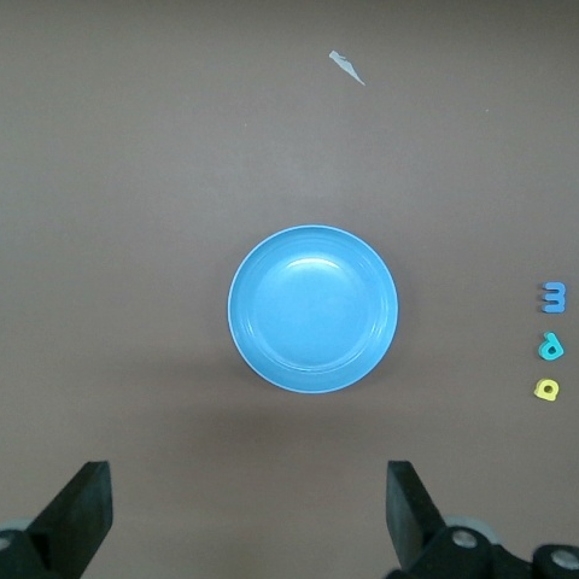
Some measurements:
To face the blue plate at (313, 298) head-on, the hand should translate 4.9 centimetres to the right and 2.3 centimetres up.
The forward distance from the fingertips along the tool axis to the blue plate at (313, 298) is 39.9 centimetres.
